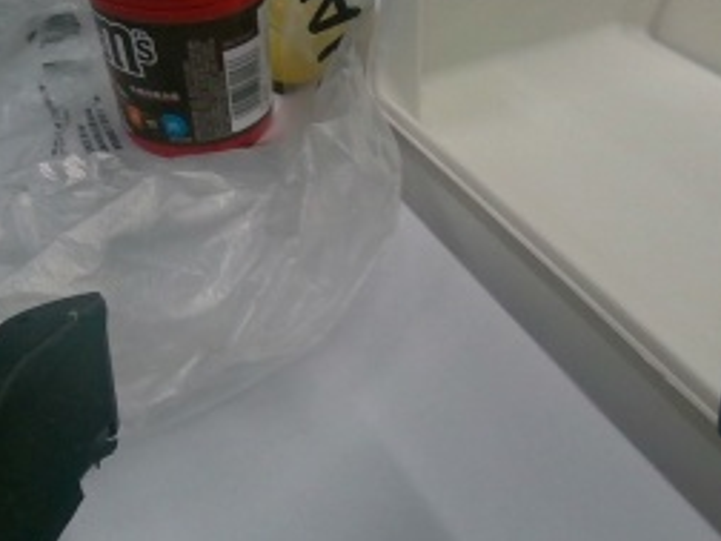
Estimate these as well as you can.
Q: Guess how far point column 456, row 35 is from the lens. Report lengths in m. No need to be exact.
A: 0.29 meters
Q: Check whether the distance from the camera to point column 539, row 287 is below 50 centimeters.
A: yes
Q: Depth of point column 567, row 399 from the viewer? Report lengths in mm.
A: 181 millimeters
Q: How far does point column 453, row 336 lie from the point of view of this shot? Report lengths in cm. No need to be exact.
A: 20 centimeters
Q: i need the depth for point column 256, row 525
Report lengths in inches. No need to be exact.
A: 6 inches
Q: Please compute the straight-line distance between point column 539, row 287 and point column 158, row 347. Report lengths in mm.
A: 116 millimeters
